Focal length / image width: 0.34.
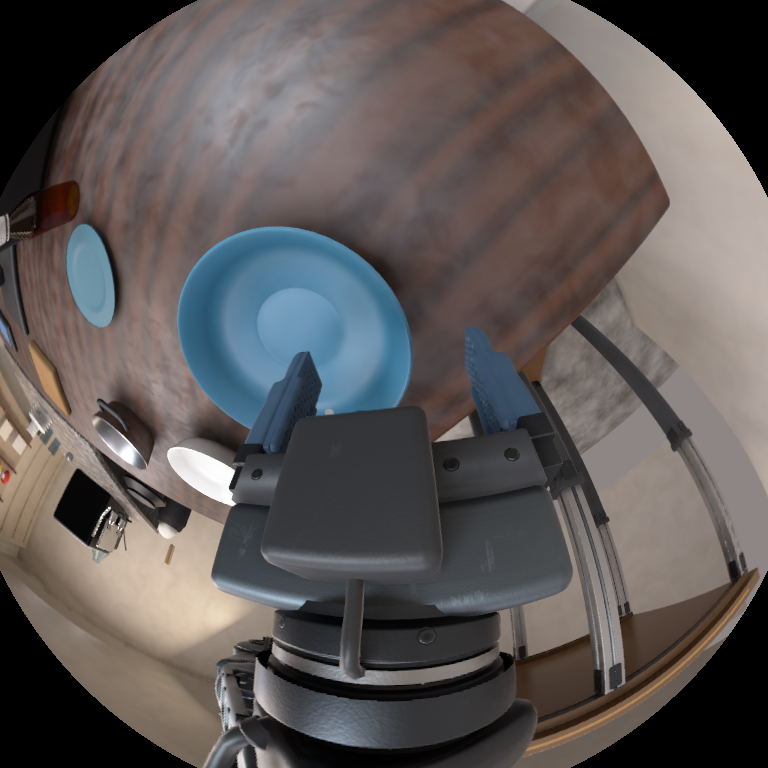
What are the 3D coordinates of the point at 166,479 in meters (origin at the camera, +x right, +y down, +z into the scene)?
(-0.583, 0.256, 0.482)

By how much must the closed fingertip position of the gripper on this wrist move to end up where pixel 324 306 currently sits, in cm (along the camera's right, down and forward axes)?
(-5.1, -4.7, 4.1)

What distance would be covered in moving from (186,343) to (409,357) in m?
0.181

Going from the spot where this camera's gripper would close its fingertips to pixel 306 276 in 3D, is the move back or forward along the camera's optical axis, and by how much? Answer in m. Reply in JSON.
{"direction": "forward", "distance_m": 0.020}

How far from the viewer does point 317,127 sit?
112mm

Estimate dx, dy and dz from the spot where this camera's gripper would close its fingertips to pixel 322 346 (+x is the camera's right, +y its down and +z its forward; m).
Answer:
(-0.057, -0.017, 0.065)

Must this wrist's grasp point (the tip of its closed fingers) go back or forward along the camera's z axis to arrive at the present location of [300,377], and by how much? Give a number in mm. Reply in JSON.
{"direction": "back", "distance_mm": 24}

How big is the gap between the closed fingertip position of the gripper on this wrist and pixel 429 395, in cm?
12.0

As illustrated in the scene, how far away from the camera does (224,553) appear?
51 millimetres

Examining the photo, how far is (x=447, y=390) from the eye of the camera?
0.261 metres

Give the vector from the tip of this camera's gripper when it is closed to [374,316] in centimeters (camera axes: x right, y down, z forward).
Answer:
(-1.0, -3.5, 3.4)

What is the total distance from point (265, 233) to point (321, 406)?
0.553 ft

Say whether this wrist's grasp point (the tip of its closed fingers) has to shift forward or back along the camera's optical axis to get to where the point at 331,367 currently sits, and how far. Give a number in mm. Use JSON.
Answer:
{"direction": "forward", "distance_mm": 77}

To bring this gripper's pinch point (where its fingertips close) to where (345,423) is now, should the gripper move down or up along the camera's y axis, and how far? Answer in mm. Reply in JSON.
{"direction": "down", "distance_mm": 25}

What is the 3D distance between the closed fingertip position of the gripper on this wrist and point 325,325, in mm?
81

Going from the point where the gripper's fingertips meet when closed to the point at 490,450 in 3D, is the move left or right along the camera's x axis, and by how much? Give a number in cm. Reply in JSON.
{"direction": "right", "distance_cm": 2.7}

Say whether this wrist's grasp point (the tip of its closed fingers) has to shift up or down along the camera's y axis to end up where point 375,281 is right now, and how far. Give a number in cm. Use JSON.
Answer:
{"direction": "up", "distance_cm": 4.4}

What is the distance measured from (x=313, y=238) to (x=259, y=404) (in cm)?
17.4

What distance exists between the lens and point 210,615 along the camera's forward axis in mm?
2168

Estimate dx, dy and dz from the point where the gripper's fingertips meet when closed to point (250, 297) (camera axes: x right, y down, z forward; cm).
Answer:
(-11.4, -5.6, 2.9)
